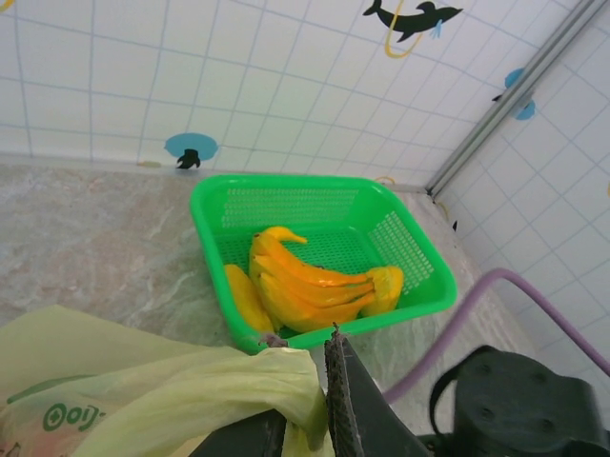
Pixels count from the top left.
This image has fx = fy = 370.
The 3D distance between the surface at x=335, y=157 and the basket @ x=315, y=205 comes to 20.5cm.
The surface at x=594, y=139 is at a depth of 69.1cm.
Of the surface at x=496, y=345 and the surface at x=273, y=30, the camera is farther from the surface at x=496, y=345.
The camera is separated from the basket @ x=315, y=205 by 62.8cm.
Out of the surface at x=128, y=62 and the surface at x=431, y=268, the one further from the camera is the surface at x=431, y=268.
